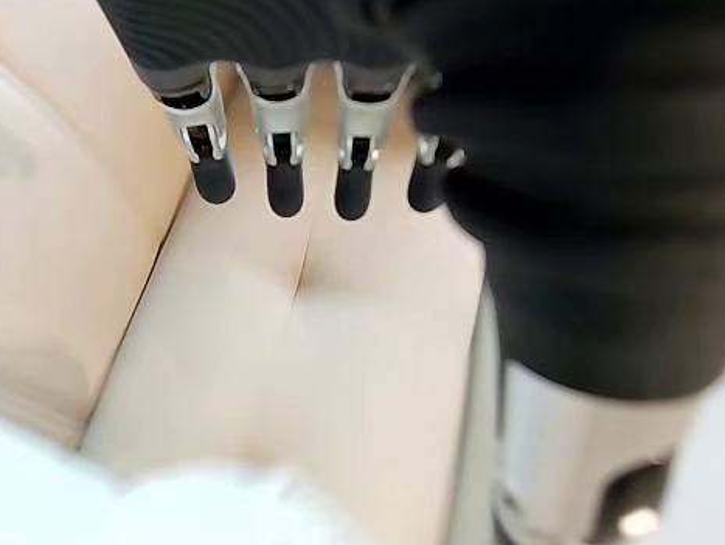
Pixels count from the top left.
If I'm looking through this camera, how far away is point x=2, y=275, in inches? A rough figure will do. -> I'd estimate 15 in.
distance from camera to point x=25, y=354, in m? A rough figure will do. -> 0.42 m.
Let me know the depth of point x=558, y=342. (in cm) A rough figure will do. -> Point x=558, y=342 sits about 7 cm away.
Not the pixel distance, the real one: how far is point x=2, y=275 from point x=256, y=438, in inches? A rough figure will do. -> approx 10 in
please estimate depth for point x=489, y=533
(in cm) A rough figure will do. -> It's about 43 cm away.
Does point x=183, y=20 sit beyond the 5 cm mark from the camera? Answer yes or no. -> yes
